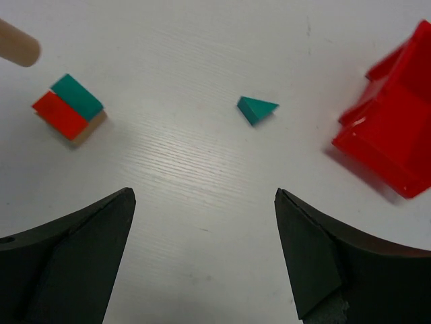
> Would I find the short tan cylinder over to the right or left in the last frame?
left
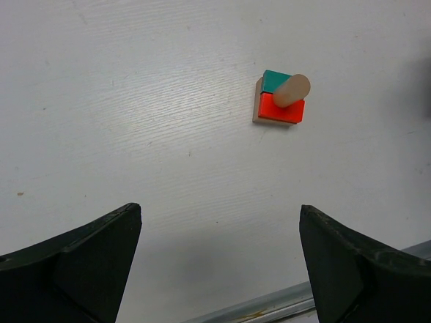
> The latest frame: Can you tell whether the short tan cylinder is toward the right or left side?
right
